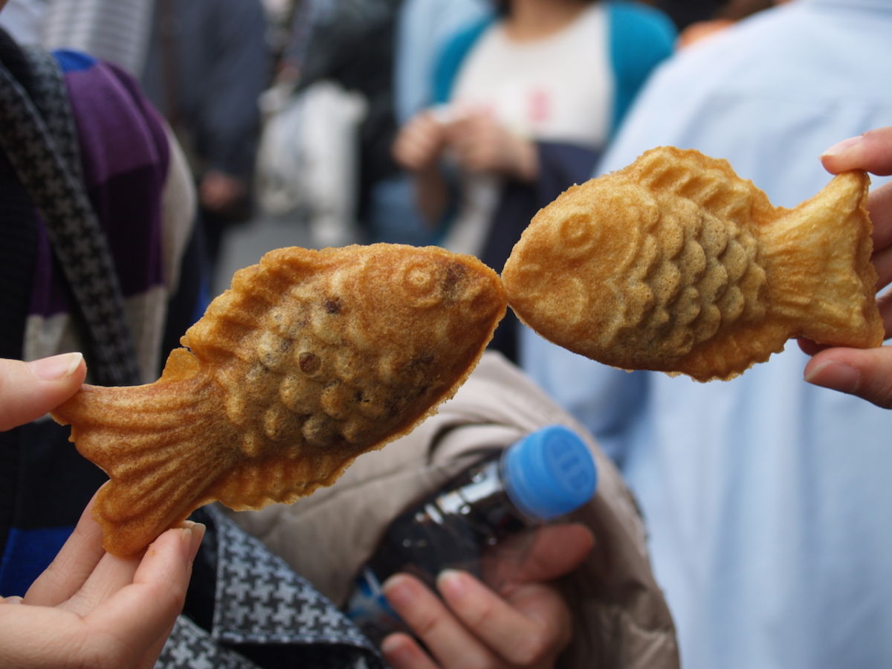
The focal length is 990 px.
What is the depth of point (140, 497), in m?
0.295
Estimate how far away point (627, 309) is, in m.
0.318
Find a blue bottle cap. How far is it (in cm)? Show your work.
Position in the image: (549, 473)
Opposite edges: (508, 492), (590, 453)
Size in pixels = √((590 − 508)² + (492 − 453)²) = 91 px
True size ≈ 3.4 cm
Depth = focal length × true size / size in pixels = 990 × 3.4 / 91 = 37.0 cm
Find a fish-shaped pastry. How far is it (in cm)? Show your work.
Position in the image: (285, 383)
Opposite edges: (95, 504), (491, 272)
Size in pixels = √((491 − 95)² + (504 − 272)²) = 459 px
True size ≈ 14.0 cm
Depth = focal length × true size / size in pixels = 990 × 14.0 / 459 = 30.2 cm
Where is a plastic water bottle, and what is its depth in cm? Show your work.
Position in the image: (476, 518)
Opposite edges: (345, 609), (584, 445)
Size in pixels = √((584 − 345)² + (609 − 445)²) = 290 px
True size ≈ 11.7 cm
Depth = focal length × true size / size in pixels = 990 × 11.7 / 290 = 39.9 cm
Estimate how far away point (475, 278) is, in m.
0.307
